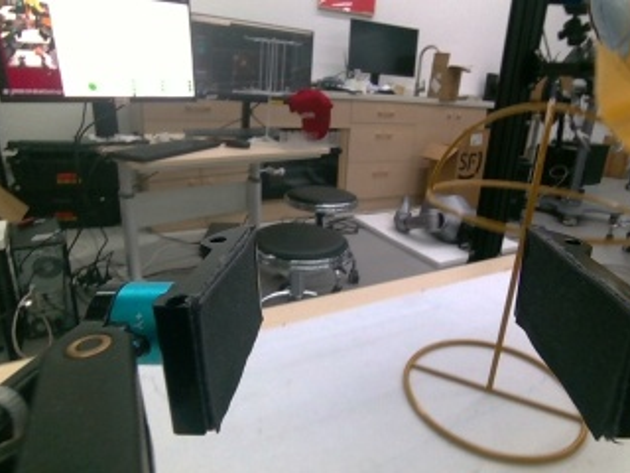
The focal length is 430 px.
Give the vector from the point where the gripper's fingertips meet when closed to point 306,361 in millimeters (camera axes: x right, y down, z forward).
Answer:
(-27, 114, 303)

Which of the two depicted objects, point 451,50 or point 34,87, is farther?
point 451,50

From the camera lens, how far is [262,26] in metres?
1.75

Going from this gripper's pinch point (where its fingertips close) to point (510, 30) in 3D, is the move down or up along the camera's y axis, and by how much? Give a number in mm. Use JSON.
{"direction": "up", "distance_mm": 642}

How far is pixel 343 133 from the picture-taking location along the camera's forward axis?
2.96 m

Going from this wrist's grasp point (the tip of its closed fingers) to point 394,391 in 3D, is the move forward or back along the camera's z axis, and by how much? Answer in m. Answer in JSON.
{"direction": "forward", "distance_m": 0.264}

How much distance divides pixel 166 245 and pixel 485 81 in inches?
123.78

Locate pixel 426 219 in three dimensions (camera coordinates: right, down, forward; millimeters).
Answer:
(671, -100, 2528)

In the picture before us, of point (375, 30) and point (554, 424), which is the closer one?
point (554, 424)

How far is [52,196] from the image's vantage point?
2521 mm

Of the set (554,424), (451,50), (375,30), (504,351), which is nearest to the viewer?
(554,424)

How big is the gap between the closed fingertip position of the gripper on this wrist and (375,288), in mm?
513

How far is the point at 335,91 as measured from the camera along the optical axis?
9.435 ft

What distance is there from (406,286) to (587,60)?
3.182ft

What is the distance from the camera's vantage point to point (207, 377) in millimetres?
73

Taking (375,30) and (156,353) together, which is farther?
(375,30)

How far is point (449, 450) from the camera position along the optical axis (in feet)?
1.03

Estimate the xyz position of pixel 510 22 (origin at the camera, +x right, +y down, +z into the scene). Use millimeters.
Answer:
(603, -659, 1265)

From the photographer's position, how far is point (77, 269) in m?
2.04

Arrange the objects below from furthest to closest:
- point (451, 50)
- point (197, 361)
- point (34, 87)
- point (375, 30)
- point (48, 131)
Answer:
point (451, 50), point (375, 30), point (48, 131), point (34, 87), point (197, 361)

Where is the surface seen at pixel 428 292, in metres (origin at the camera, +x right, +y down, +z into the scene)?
(0.151, 0.075, 0.559)

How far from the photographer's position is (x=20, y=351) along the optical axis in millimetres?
1412

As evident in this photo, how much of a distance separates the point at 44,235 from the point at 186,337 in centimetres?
174.7

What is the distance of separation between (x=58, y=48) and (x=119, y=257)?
1026 millimetres

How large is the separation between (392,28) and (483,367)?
3367mm

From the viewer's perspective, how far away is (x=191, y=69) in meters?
1.67

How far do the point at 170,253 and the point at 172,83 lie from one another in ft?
3.15
